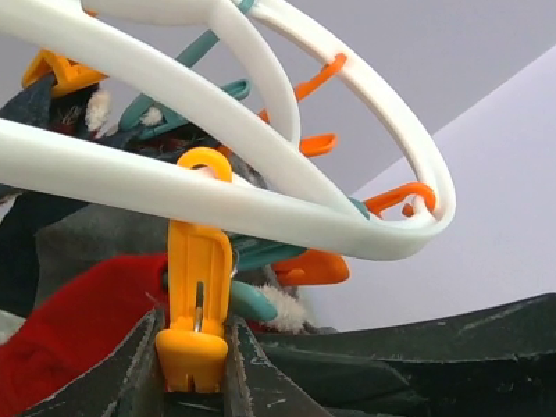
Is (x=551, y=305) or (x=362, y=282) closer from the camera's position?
(x=551, y=305)

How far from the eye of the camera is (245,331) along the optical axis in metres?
0.13

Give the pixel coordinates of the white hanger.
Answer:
(124, 160)

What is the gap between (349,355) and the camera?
0.16 metres

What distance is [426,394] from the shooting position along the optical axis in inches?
6.56

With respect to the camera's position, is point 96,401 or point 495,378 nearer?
point 96,401

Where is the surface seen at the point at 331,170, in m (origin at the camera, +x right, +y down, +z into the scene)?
(0.080, -0.057, 0.855)

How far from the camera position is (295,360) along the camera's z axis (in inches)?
6.23

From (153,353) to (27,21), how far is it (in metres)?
0.08

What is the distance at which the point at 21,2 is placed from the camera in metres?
0.12

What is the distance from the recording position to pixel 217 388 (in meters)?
0.14

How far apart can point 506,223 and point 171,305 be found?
727 mm

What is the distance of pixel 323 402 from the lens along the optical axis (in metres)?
0.17

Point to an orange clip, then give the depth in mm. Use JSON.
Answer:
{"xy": [196, 273], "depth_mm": 132}

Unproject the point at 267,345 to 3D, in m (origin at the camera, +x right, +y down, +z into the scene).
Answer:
(-0.003, 0.040, 0.158)

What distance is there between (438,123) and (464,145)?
0.05 meters

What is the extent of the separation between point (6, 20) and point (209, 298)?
0.255 ft

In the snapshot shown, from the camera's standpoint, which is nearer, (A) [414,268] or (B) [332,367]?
(B) [332,367]

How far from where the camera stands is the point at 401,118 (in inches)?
8.58
